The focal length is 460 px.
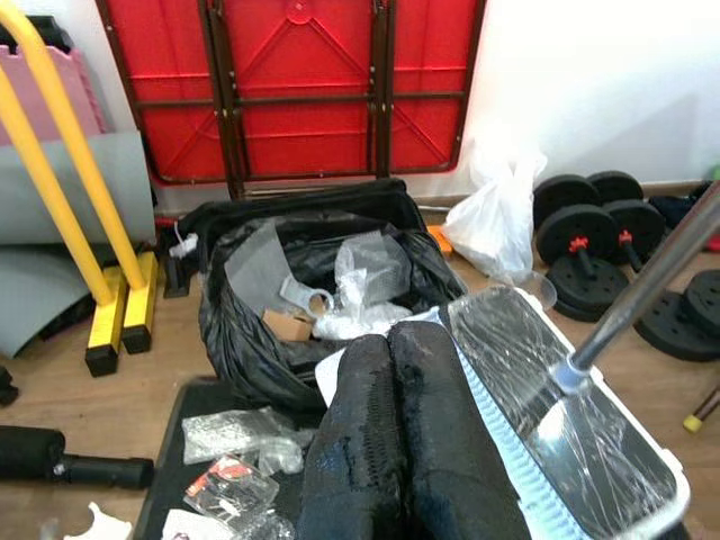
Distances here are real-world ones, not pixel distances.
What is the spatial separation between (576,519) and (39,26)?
1.323m

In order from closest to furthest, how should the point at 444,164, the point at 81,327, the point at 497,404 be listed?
the point at 497,404 < the point at 81,327 < the point at 444,164

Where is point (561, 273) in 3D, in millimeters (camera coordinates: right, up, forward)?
(522, -16, 1197)

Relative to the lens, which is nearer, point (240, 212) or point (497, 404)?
point (497, 404)

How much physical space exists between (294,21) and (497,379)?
0.941 m

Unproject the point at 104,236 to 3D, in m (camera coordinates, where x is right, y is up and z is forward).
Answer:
(-0.604, 0.072, 1.067)

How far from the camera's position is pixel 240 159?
1181 millimetres

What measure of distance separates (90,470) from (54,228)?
517 millimetres

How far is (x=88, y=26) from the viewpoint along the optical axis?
104.3 centimetres

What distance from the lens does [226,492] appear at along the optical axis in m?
0.806

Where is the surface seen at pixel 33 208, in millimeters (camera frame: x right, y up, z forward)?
(-691, 124, 958)

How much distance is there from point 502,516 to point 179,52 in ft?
3.942

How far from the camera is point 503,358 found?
0.460 m

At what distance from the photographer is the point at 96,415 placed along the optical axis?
947mm

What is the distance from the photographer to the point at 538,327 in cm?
48.3

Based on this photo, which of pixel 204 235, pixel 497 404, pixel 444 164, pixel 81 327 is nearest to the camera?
pixel 497 404

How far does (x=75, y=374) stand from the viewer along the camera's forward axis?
1.026m

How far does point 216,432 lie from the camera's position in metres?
0.891

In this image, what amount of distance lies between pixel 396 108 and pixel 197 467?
0.952 m

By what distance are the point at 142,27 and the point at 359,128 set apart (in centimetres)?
54.7

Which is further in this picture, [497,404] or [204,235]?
[204,235]

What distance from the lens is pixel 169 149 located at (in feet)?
3.895

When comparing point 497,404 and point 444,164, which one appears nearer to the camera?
point 497,404
